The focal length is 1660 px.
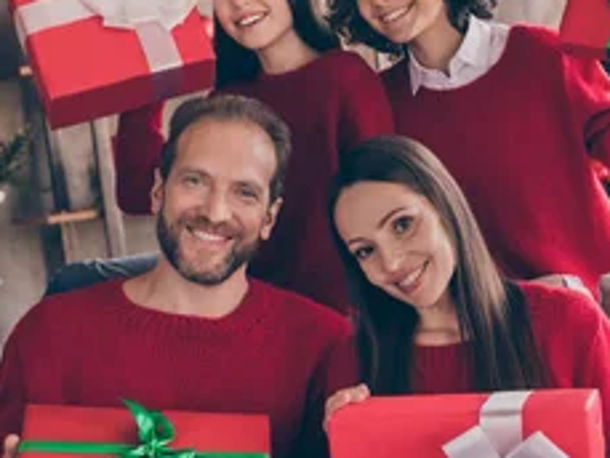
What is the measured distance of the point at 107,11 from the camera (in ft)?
8.29

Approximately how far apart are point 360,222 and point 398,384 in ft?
0.72

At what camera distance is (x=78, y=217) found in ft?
14.0

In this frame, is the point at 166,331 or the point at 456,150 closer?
the point at 166,331

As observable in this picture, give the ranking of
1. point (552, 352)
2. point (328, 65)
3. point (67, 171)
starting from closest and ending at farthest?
point (552, 352)
point (328, 65)
point (67, 171)

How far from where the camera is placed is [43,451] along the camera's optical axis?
6.61 feet

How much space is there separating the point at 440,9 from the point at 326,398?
80cm

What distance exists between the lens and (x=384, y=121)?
2.68 m

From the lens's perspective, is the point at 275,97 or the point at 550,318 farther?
the point at 275,97

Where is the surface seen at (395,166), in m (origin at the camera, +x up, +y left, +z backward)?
(0.08, -0.12, -2.18)

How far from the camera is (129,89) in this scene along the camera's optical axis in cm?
255

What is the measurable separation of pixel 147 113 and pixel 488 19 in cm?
60

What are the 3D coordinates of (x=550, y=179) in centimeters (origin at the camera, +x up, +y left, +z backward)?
(8, -41, -275)

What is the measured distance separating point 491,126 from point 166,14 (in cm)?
57

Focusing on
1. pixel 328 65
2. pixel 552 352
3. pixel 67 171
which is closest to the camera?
pixel 552 352

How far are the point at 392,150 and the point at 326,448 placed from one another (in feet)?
1.33

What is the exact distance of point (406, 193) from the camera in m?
2.17

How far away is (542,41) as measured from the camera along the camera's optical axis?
2.79m

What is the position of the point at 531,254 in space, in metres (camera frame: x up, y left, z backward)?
(-0.04, -0.37, -2.73)

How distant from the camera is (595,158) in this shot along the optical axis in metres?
2.83

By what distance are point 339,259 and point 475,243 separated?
34 cm

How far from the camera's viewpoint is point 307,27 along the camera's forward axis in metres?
2.72

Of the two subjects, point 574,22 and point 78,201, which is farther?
point 78,201
